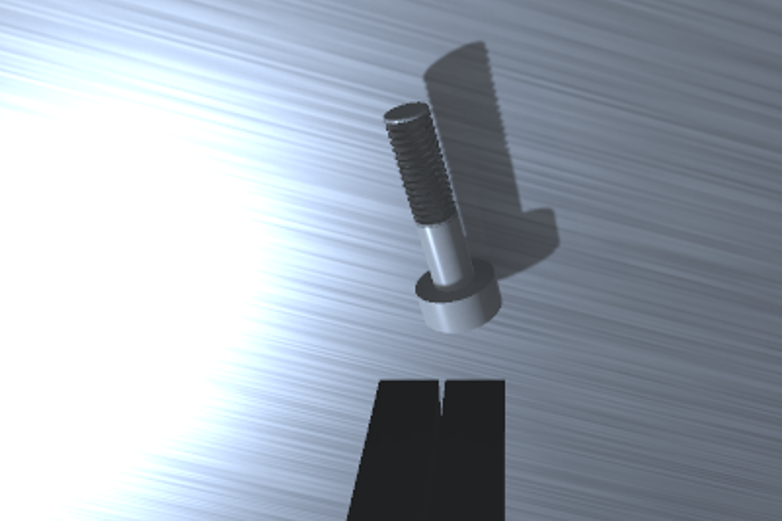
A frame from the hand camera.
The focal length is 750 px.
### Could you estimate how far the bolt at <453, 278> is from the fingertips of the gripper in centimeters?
About 5.6 cm

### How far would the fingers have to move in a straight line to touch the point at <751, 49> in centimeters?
About 9.7 cm

